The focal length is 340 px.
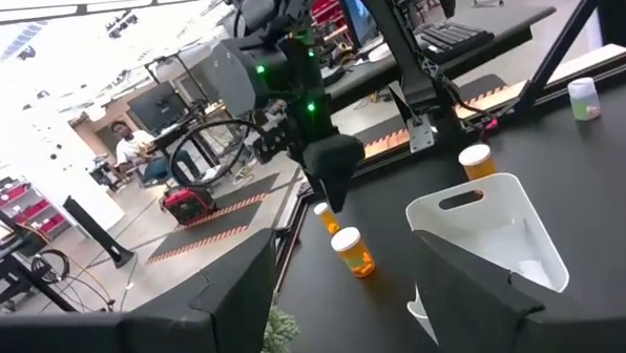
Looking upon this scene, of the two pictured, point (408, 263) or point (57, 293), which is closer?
point (408, 263)

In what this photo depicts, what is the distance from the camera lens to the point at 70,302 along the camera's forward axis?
3163 millimetres

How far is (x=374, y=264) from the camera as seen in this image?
524mm

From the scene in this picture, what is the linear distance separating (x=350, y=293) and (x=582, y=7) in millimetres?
597

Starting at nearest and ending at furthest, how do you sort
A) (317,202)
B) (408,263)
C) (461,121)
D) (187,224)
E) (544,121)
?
1. (408,263)
2. (544,121)
3. (461,121)
4. (317,202)
5. (187,224)

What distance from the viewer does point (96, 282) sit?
3786mm

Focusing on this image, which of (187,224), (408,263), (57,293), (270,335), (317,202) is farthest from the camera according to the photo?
(187,224)

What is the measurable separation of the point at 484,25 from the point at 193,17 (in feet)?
14.084

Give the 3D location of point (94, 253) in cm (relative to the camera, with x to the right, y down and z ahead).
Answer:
(-277.1, 97.7, 425.8)

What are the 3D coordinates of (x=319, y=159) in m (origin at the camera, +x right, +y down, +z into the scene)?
(0.007, -0.018, 0.356)

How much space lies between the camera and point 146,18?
4310mm

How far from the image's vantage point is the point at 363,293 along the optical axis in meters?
0.489

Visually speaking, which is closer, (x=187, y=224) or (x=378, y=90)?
(x=378, y=90)

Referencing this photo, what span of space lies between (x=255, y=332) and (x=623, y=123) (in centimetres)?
63.7

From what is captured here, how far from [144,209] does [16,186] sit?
1556mm

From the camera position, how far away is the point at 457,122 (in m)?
0.696

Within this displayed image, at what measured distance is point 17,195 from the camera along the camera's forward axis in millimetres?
3794

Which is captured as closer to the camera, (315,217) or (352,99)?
(315,217)

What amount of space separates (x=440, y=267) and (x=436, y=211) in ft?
1.321

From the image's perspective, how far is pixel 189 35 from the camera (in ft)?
14.736

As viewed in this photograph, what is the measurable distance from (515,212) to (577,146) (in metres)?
0.184

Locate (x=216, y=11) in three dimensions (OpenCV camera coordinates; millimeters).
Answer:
(-1251, -2156, 4458)

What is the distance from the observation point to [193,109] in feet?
13.988
